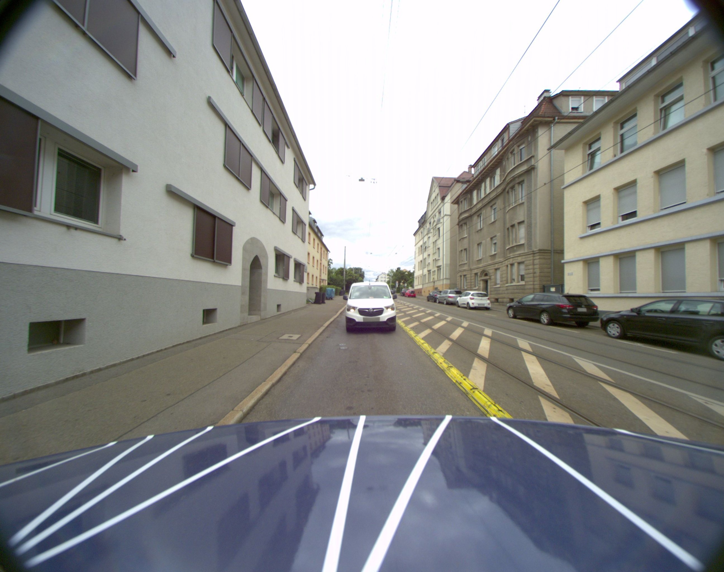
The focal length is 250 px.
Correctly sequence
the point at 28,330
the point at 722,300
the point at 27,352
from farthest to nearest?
the point at 722,300
the point at 27,352
the point at 28,330

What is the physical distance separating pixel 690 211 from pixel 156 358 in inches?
688

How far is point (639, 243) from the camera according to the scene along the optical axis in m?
11.2

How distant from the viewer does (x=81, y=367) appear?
379cm

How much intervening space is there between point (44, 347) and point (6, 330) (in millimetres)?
807

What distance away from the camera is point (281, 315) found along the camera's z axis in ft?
42.4

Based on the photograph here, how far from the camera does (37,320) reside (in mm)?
3280

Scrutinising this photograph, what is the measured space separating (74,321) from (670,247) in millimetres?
17749

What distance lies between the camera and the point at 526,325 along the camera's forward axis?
11517 mm

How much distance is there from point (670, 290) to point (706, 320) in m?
5.75

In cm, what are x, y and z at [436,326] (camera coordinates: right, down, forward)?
(316, 164, 1098)

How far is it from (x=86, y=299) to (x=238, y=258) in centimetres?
476

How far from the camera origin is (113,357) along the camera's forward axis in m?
4.27

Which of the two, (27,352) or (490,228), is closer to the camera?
(27,352)

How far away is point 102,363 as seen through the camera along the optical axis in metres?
4.10

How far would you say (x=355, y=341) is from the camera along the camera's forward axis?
7.87 metres

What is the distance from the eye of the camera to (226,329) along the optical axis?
777cm

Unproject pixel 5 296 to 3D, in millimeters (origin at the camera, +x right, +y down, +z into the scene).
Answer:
(-4202, 91, 2982)

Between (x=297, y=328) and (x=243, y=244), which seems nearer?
(x=243, y=244)

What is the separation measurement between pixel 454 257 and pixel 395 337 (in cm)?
3313

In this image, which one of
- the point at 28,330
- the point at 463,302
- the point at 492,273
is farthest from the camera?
the point at 492,273

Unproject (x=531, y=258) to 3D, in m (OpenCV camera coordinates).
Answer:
(12.55, -2.25, 19.00)

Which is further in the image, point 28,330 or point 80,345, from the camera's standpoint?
point 80,345
